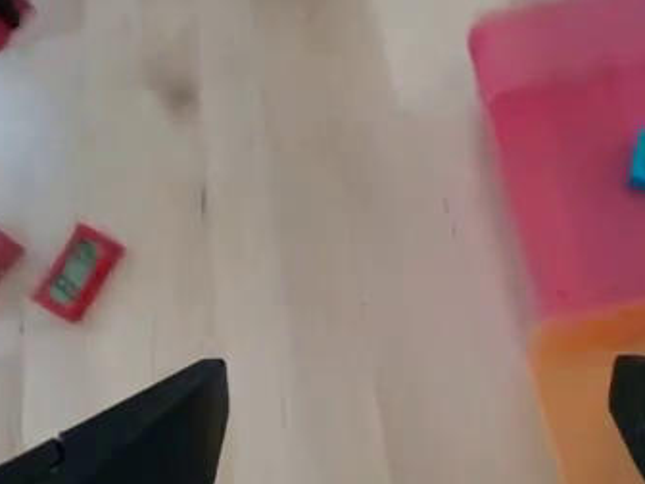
(1) If you measured from the camera, would the spot at [348, 373] or the spot at [367, 43] be closer?
A: the spot at [367, 43]
B: the spot at [348, 373]
Solution: B
(2) If you measured from the camera, would the spot at [39, 450] or the spot at [252, 360] be closer?
A: the spot at [252, 360]
B: the spot at [39, 450]
Solution: B
(3) Is the spot at [488, 210] out past 20 centimetres from the camera?
A: No
B: Yes
Solution: B
(4) What depth would a depth sensor at the camera report for the spot at [58, 417]?
A: 91 centimetres
B: 41 centimetres
Solution: B
(5) From the camera, how far is the spot at [281, 146]?
A: 214 centimetres
B: 98 centimetres
C: 20 centimetres
D: 45 centimetres
Solution: D
(6) Compute the norm of the vector from the spot at [252, 360] to the spot at [39, 450].
A: 22 centimetres
B: 33 centimetres
Solution: B
(7) Give the 3D distance separating the spot at [367, 43] and the spot at [58, 417].
A: 4 centimetres
B: 16 centimetres
C: 8 centimetres
D: 33 centimetres
Solution: D
(8) The spot at [348, 373] to the spot at [281, 146], how far?
A: 12 centimetres
B: 17 centimetres
Solution: B
